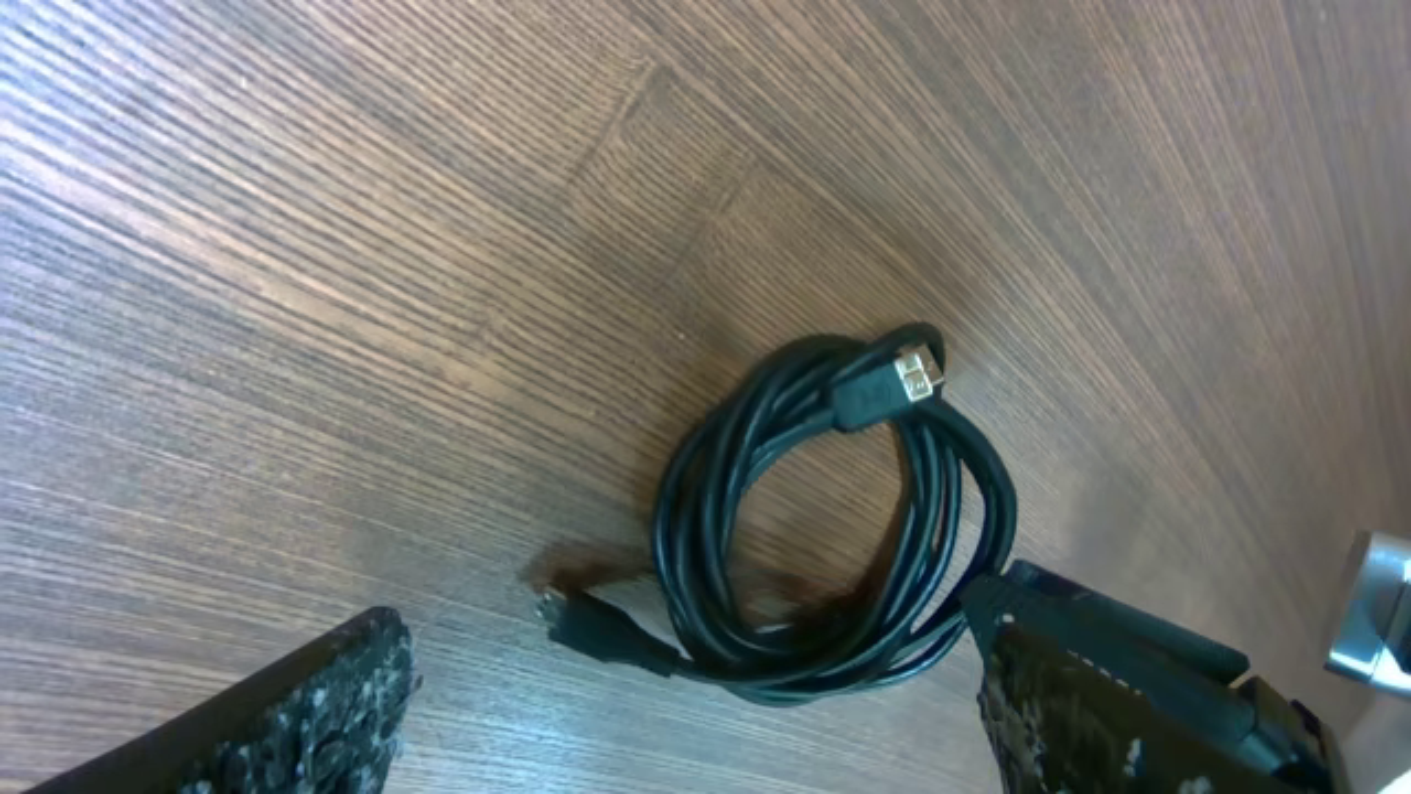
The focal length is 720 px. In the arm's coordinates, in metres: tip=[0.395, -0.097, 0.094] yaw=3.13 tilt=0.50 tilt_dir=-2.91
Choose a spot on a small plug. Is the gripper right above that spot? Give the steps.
Small plug: pixel (596, 629)
Spot straight below the gripper: (507, 404)
Offset right in the picture ~ 0.018 m
Offset up in the picture ~ -0.070 m
Picture right, in the arm's axes = (cos(yaw), sin(yaw)) = (cos(3.13), sin(3.13)) = (-1.000, 0.012)
Picture up, in the arm's axes = (-sin(yaw), cos(yaw)) = (-0.012, -1.000)
Move = offset right * picture right + offset up * picture up = 0.018 * (-1.000, 0.012) + (-0.070) * (-0.012, -1.000) = (-0.017, 0.070) m
Goal = tip + move = (0.395, -0.097) + (-0.017, 0.070) = (0.378, -0.027) m
Distance to move = sqrt((-0.017)**2 + 0.070**2) = 0.072 m
Lined up (within 0.02 m)? 0.072 >= 0.02, so no
